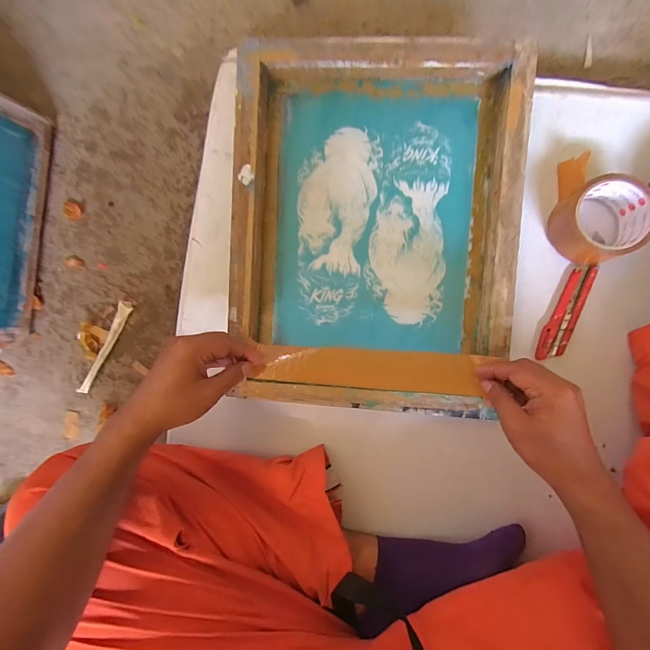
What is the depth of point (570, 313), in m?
0.438
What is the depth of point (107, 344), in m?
0.575
